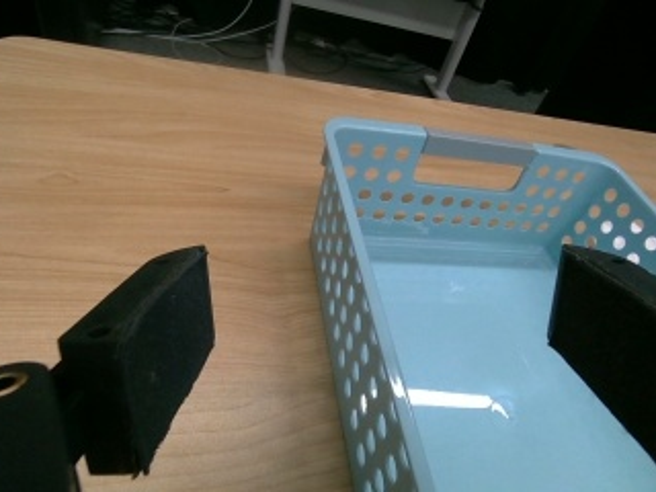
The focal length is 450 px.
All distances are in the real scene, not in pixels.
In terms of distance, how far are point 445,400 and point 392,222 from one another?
0.394 feet

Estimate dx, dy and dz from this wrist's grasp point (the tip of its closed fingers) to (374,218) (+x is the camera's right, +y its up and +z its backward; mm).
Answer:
(19, 26, -183)

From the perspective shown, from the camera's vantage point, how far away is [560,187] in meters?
0.306

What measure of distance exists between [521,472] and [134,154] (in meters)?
0.307

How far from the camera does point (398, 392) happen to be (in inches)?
5.60

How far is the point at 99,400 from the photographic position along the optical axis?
6.5 centimetres

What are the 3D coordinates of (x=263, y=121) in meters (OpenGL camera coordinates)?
(-0.054, 0.105, -0.377)

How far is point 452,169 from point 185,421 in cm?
30.6

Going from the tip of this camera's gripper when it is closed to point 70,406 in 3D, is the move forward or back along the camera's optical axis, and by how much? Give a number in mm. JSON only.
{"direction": "back", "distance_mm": 51}

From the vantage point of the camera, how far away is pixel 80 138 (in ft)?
1.016

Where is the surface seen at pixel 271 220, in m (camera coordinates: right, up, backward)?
(-0.038, 0.017, -0.301)

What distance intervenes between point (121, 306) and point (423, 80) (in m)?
2.152

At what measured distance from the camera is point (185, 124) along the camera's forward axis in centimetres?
34.9

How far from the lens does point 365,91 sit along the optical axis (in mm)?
463

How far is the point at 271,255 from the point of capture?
0.920 feet

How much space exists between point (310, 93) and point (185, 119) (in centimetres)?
13.2

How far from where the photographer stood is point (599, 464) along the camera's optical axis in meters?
0.233

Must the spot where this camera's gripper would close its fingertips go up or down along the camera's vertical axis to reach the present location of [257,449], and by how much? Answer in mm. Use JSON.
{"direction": "down", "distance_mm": 85}

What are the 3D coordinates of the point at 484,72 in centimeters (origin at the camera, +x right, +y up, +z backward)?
(79.9, 88.2, -223.7)

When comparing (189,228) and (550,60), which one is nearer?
(189,228)

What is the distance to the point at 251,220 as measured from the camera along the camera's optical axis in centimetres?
29.6

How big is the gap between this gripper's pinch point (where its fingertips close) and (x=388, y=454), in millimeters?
80

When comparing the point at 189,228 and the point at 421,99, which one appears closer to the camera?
the point at 189,228

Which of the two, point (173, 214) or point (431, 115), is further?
point (431, 115)

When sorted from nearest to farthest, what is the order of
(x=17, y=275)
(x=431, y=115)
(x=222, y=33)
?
(x=17, y=275) → (x=431, y=115) → (x=222, y=33)

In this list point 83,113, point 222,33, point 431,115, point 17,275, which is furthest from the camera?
point 222,33
